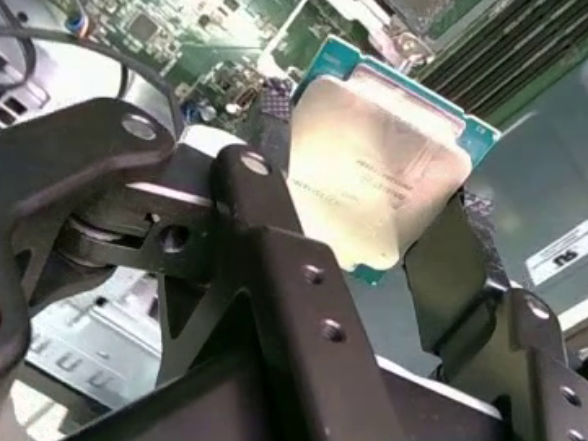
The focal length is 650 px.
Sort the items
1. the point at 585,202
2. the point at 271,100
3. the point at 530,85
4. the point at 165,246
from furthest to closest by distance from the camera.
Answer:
the point at 530,85 > the point at 585,202 > the point at 271,100 > the point at 165,246

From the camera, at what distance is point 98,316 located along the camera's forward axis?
1.046 feet

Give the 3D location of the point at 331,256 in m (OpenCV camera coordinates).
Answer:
(0.005, 0.005, 0.093)

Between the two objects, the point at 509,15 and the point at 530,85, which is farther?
the point at 530,85

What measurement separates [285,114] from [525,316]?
0.203 ft

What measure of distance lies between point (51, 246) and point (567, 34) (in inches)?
10.90

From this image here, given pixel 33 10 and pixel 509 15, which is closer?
pixel 509 15

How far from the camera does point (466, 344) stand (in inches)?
4.81

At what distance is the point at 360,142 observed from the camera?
141 mm

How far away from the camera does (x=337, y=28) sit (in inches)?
12.24

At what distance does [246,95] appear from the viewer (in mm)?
332

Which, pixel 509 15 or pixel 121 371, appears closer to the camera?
pixel 509 15

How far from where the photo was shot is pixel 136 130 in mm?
105

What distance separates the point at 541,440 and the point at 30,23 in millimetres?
328

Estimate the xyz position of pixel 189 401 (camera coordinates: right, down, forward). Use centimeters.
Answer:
(-1.1, 1.9, 6.9)

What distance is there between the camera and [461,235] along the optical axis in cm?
14.0

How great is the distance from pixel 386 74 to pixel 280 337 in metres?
0.080

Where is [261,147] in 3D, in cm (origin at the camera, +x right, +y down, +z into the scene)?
(-0.6, -1.4, 12.4)

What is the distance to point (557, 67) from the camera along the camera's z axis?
31.1 centimetres

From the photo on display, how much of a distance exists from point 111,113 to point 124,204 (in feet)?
0.054

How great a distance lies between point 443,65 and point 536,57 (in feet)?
0.146

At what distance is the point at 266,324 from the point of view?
3.11 inches

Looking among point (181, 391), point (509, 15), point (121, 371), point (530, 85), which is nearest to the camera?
point (181, 391)
